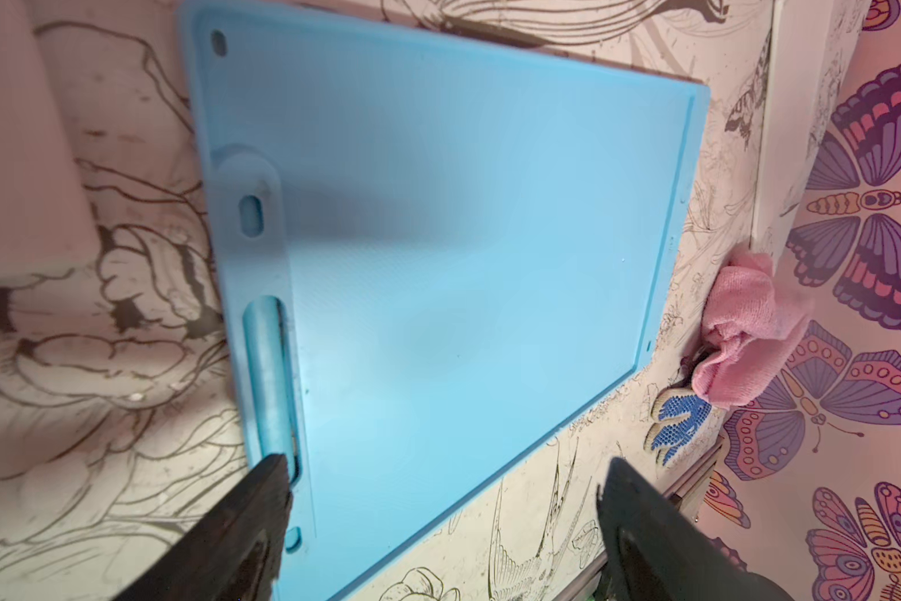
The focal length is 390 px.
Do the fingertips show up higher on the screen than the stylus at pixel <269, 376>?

no

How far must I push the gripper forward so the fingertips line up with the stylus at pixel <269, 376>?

2.3cm

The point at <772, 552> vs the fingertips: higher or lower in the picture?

lower

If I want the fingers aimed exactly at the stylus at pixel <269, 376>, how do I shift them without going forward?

left: 5.1cm and up: 0.9cm

